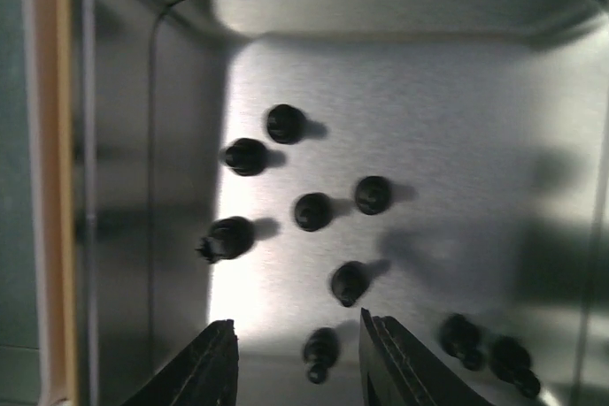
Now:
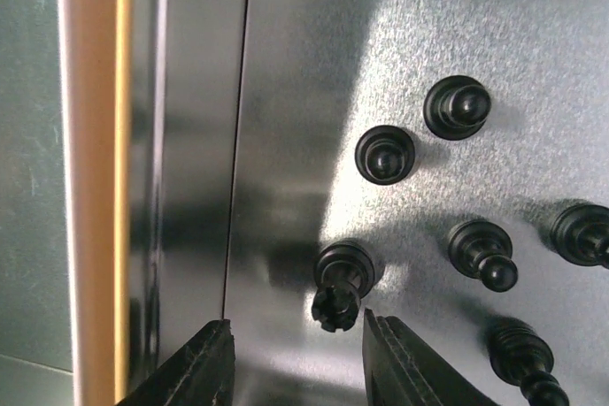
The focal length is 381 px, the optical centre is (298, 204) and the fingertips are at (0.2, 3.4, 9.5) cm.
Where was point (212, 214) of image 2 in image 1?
[137, 213]
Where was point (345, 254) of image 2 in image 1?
[228, 224]
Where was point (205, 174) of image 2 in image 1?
[128, 187]
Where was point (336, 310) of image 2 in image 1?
[214, 252]
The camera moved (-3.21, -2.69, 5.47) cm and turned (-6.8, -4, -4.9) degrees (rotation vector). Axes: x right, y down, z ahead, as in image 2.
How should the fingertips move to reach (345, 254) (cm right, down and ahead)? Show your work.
Same point in image 1: (228, 224)
Lens distortion: small
Without the rotation = (228, 224) rotated by (6.8, 4, 4.9) degrees = (256, 174)
Parallax in x = 256 − 345 = -89 px
Pixels from centre = 256 − 298 = -42 px
Depth = (focal length × move right − pixels from centre × move ahead) ÷ parallax = (381 × (-3.21) − (-42) × 5.47) ÷ (-89) = (-1223.01 − (-229.74)) ÷ (-89) = -993.27 ÷ (-89) = 11.2 cm
Right of the camera = (x − centre x) × depth ÷ focal length = (345 − 298) × 11.2 ÷ 381 = 1.4 cm
Down from the camera = (y − centre y) × depth ÷ focal length = (254 − 204) × 11.2 ÷ 381 = 1.5 cm
From the fingertips = (right, down, depth) − fingertips = (1.4, 1.5, 11.2) − (0.2, 3.4, 9.5) = (1.2, -1.9, 1.7) cm
Would closing now pinch that exact spot? no
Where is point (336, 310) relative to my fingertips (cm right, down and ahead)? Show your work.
Same point in image 1: (214, 252)
Lens distortion: small
Without the rotation = (214, 252) rotated by (6.8, 4, 4.9) degrees = (240, 200)
Parallax in y = 200 − 310 = -110 px
Pixels from centre = 200 − 204 = -4 px
Depth = (focal length × move down − pixels from centre × move ahead) ÷ parallax = (381 × (-2.69) − (-4) × 5.47) ÷ (-110) = (-1024.89 − (-21.88)) ÷ (-110) = -1003.01 ÷ (-110) = 9.1 cm
Right of the camera = (x − centre x) × depth ÷ focal length = (336 − 298) × 9.1 ÷ 381 = 0.9 cm
Down from the camera = (y − centre y) × depth ÷ focal length = (310 − 204) × 9.1 ÷ 381 = 2.5 cm
From the fingertips = (right, down, depth) − fingertips = (0.9, 2.5, 9.1) − (0.2, 3.4, 9.5) = (0.7, -0.9, -0.4) cm
Would closing now pinch that exact spot? yes
